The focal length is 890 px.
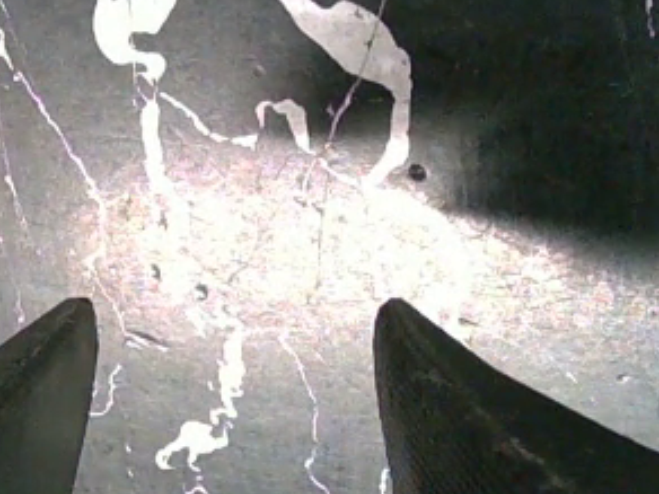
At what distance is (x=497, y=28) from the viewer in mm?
156

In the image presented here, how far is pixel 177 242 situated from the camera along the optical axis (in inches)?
7.58

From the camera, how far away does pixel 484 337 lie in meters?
0.18

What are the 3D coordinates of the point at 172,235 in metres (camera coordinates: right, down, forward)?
(-0.034, -0.003, 0.192)

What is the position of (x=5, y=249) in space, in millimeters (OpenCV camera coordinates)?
(-78, 1, 207)

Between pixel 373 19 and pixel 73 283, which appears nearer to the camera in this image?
pixel 373 19

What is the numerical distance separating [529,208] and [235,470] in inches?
3.84

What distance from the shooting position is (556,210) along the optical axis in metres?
0.17

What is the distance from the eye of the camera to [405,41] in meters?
0.16

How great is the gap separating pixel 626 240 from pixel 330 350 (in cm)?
6.5

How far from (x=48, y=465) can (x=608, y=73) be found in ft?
0.36

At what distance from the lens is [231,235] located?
188mm

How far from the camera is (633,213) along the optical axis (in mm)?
163

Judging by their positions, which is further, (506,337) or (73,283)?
(73,283)

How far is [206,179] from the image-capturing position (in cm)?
18.4

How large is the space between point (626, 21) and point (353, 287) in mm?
73

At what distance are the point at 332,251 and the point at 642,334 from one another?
61 mm

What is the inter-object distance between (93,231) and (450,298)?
80 mm

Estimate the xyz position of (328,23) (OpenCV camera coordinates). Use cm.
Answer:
(0.0, -4.2, 16.3)

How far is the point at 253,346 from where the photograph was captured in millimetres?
199

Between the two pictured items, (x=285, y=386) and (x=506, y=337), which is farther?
(x=285, y=386)
